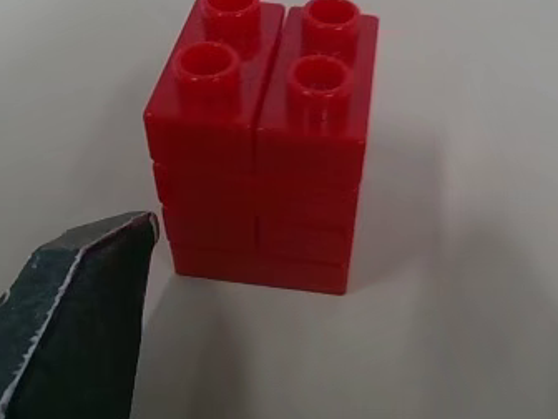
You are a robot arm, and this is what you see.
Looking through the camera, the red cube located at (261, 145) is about 9 cm away.
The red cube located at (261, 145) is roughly 3 cm across.
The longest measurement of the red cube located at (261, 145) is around 5 cm.
